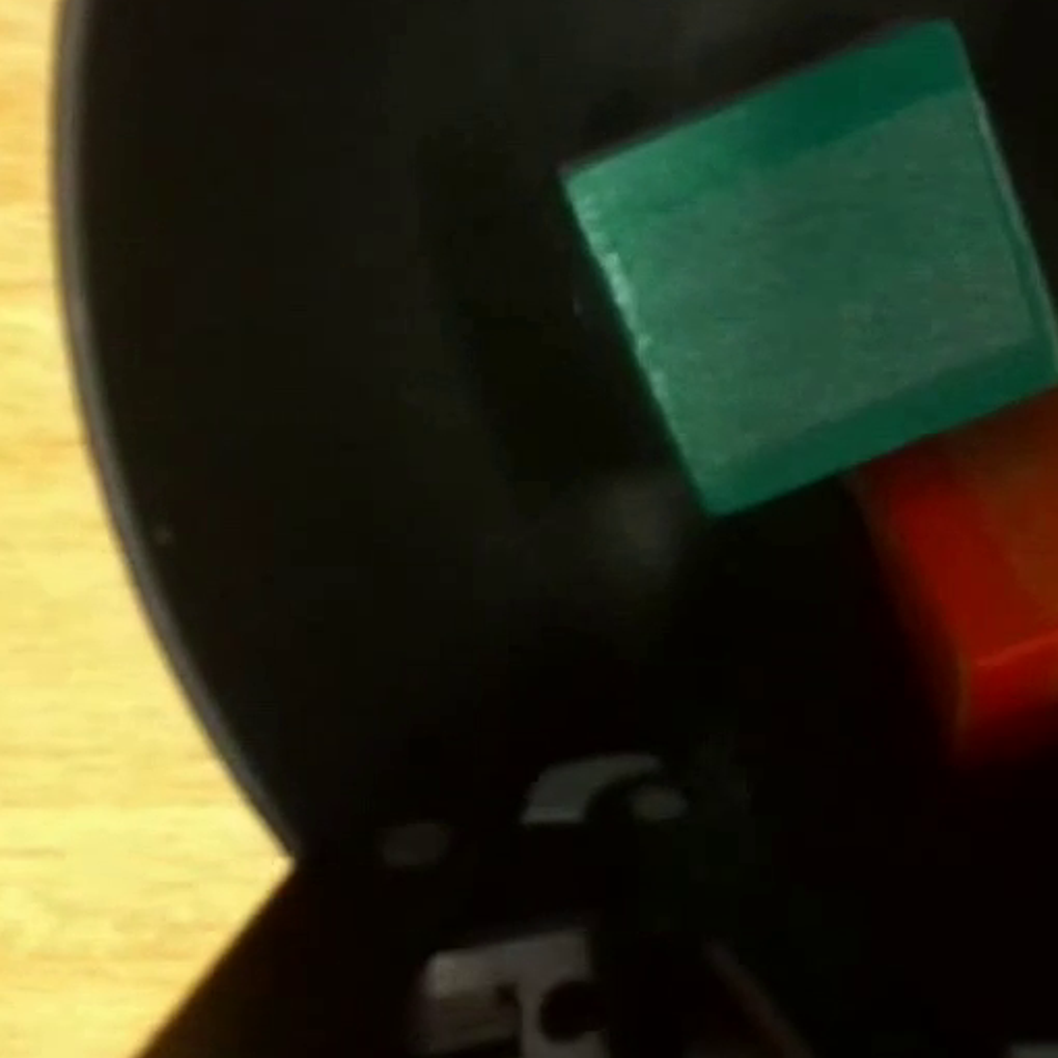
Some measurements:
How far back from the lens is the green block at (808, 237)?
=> 13.3 cm.
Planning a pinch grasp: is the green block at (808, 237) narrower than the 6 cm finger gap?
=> Yes.
